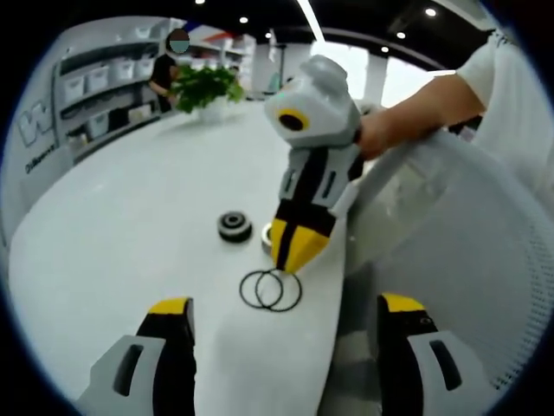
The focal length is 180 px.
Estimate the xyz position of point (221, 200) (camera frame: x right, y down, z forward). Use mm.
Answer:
(-97, -18, 283)

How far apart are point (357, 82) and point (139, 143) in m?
4.70

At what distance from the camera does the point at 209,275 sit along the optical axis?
0.591 feet

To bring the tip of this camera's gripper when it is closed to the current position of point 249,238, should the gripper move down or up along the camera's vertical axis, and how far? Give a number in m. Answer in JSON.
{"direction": "up", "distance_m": 0.025}

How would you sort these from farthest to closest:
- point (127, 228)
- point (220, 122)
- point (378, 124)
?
1. point (220, 122)
2. point (127, 228)
3. point (378, 124)

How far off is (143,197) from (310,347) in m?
0.36

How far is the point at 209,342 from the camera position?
0.12m

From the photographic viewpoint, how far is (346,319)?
0.540 feet

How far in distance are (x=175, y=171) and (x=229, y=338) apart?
0.36 meters

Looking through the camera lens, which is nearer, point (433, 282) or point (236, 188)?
point (433, 282)

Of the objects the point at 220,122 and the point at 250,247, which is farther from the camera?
the point at 220,122

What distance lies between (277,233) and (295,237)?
26 millimetres

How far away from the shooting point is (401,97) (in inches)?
125.18

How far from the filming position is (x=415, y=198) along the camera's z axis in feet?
0.63

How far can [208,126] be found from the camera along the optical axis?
26.70 inches

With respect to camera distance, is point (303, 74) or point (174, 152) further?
point (174, 152)

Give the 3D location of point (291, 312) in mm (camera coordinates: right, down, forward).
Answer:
(9, 95, 156)

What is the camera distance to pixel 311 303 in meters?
0.16

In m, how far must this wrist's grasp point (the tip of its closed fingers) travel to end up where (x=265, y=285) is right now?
0.07

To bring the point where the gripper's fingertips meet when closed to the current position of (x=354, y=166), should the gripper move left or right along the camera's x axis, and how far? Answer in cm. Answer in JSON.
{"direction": "right", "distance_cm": 6.0}

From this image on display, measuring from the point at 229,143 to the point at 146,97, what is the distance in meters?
2.58

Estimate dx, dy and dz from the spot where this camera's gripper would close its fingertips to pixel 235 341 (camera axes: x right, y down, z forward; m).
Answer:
(-0.045, 0.055, 0.013)

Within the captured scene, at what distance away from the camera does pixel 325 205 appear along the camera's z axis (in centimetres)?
15.0

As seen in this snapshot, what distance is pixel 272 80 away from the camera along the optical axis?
5.557ft

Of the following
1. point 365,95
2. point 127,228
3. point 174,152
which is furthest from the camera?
point 365,95

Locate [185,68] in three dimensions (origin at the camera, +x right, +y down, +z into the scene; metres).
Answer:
(-0.442, -0.657, 0.563)

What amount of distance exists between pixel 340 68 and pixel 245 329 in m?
0.24
